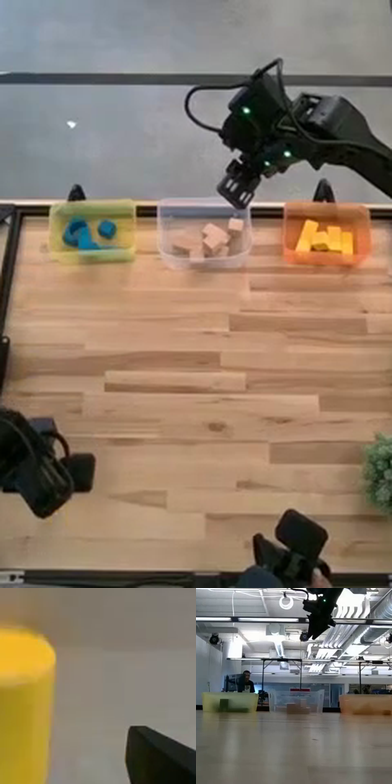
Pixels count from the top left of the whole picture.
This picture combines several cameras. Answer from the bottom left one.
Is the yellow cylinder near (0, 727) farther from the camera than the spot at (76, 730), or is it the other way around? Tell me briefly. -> The spot at (76, 730), it's more distant.
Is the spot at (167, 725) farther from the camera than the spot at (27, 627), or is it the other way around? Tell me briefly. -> The spot at (167, 725), it's more distant.
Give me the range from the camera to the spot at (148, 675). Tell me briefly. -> I'd estimate 15.4 cm.
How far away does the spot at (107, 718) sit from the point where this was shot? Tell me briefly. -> It's roughly 16.0 cm from the lens.
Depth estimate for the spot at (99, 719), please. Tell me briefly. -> The spot at (99, 719) sits about 16.0 cm away.
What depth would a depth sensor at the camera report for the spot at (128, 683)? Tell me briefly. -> Approximately 15.4 cm.
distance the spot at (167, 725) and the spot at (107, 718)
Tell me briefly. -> About 2.3 cm, straight-line.
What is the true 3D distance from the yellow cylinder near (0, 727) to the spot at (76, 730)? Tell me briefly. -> approx 4.7 cm
